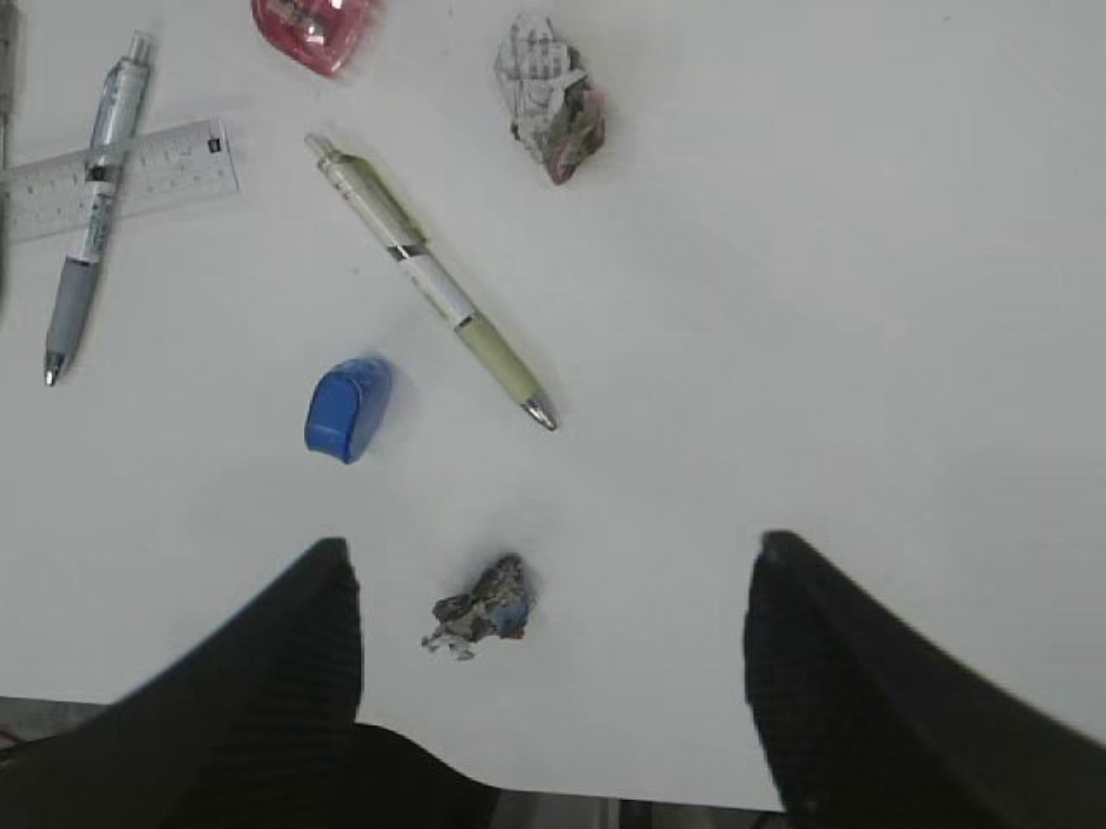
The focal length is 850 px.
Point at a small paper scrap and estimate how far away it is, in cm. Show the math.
Position in the image: (559, 116)
Edges: (511, 124), (580, 66)
Size in pixels = sqrt((580 - 511)^2 + (124 - 66)^2) = 90 px
Real size ≈ 3.4 cm
Depth = focal length * real size / size in pixels = 850 * 3.4 / 90 = 32.1 cm
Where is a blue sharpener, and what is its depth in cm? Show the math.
Position in the image: (351, 398)
Edges: (330, 454), (365, 360)
Size in pixels = sqrt((365 - 330)^2 + (454 - 360)^2) = 100 px
Real size ≈ 3.8 cm
Depth = focal length * real size / size in pixels = 850 * 3.8 / 100 = 32.3 cm
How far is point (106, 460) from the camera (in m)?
0.365
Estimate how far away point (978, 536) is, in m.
0.322
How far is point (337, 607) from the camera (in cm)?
10.6
